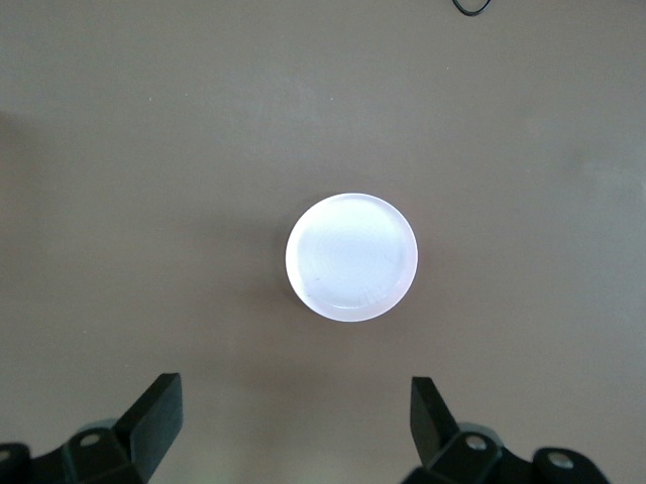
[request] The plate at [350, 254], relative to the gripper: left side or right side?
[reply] Right.
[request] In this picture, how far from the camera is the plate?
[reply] 56.5 centimeters.
